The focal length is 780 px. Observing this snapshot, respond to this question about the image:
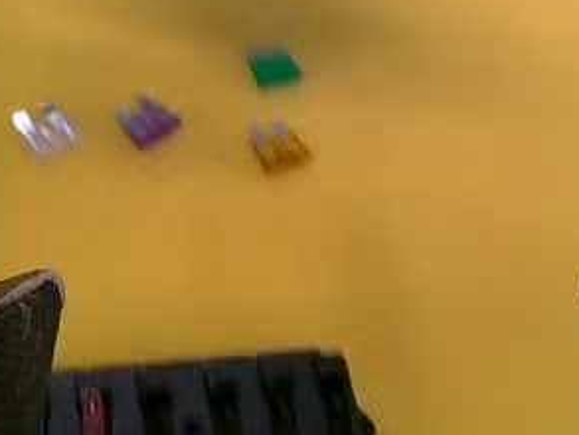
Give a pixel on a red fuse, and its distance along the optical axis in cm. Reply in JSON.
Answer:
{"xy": [93, 434], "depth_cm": 17.9}

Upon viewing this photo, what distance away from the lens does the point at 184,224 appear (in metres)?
0.244

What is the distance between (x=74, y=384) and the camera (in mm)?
184

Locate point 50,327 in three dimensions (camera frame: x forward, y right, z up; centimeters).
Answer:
(10.0, -3.1, -1.4)

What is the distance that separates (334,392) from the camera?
20.1 centimetres

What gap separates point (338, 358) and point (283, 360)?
1.5 centimetres

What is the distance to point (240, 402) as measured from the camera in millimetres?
192

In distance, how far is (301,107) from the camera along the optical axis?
28.3 centimetres

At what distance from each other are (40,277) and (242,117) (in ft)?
0.593

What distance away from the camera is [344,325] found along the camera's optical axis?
0.239 metres

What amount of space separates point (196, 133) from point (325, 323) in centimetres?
7.9

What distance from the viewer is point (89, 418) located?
18.0 centimetres

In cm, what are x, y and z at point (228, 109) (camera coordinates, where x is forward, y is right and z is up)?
(27.4, -2.1, 3.8)

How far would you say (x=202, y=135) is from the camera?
26.5 centimetres
